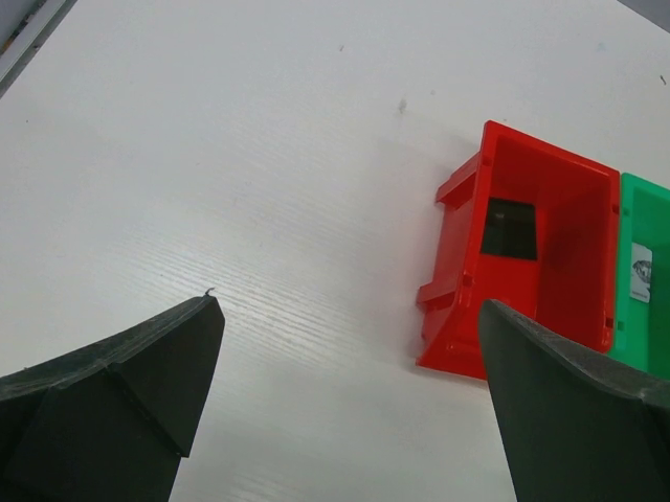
**Question:** depth of the spot at pixel (144, 389)
Tell me briefly.
**Answer:** The z-distance from the camera to the spot at pixel (144, 389) is 4.0 inches.

**Question:** Compute the depth of the spot at pixel (650, 363) in camera coordinates. Tell me briefly.
**Answer:** The depth of the spot at pixel (650, 363) is 15.3 inches.

**Question:** Quick one: depth of the spot at pixel (202, 130)? Tell me briefly.
**Answer:** From the viewpoint of this photo, the spot at pixel (202, 130) is 14.0 inches away.

**Question:** The spot at pixel (367, 322) — depth? Tell me briefly.
**Answer:** The spot at pixel (367, 322) sits 13.7 inches from the camera.

**Question:** Where along the depth axis is the spot at pixel (517, 183), counting from the camera? Tell me briefly.
**Answer:** The camera sees the spot at pixel (517, 183) at a depth of 14.7 inches.

